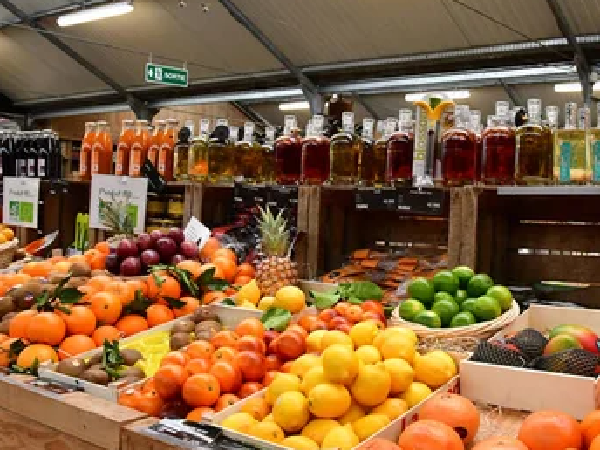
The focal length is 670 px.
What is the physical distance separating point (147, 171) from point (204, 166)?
27 cm

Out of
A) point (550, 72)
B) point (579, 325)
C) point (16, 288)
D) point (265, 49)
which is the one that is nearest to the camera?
point (579, 325)

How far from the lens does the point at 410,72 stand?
1078 centimetres

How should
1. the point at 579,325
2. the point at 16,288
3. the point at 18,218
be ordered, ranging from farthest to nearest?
1. the point at 18,218
2. the point at 16,288
3. the point at 579,325

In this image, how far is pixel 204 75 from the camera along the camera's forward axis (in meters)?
13.1

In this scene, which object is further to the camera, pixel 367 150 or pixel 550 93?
pixel 550 93

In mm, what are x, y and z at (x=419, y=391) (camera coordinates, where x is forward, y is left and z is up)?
(1547, -277, -383)

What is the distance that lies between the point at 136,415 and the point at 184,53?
1154 cm

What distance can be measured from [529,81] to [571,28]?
163 cm

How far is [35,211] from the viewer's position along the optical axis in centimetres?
403

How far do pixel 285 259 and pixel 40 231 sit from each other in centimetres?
232

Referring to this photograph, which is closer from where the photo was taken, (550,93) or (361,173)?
(361,173)

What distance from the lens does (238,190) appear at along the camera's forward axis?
9.65 feet

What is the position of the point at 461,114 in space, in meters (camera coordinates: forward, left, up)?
(2.37, -0.59, 0.40)

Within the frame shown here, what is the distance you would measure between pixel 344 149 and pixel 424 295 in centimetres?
88

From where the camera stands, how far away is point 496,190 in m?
2.18

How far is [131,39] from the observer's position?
41.6 ft

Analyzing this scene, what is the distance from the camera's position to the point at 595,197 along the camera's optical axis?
7.28 ft

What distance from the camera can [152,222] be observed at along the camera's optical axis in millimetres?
3561

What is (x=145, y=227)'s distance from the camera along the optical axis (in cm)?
348

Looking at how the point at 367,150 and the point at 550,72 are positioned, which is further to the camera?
the point at 550,72

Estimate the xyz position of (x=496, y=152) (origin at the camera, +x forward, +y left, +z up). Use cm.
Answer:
(225, -68, 25)

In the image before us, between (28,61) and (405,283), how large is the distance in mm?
14858
